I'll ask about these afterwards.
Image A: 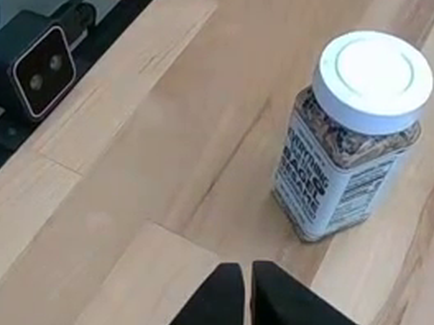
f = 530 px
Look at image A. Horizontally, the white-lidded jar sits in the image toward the right.
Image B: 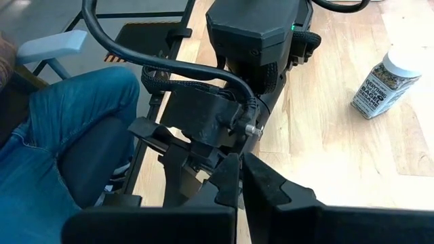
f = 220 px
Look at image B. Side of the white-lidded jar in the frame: right.
